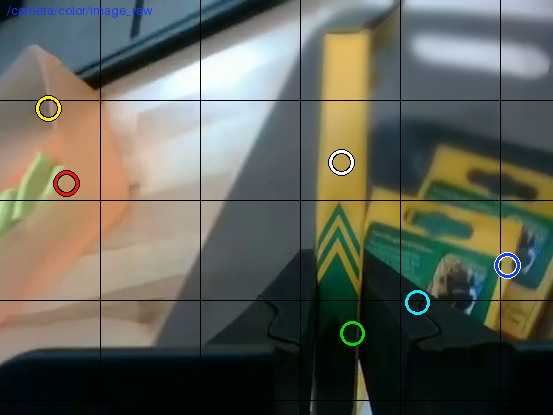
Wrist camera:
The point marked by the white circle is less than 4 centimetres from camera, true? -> no
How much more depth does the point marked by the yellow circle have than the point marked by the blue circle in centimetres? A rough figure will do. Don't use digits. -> twenty-five centimetres
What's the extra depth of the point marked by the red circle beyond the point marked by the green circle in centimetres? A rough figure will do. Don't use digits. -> twenty centimetres
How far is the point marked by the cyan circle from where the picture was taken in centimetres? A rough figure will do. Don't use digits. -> seven centimetres
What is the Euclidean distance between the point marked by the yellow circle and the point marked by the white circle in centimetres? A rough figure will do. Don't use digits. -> forty-three centimetres
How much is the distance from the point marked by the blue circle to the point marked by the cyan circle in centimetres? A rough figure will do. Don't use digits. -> eleven centimetres
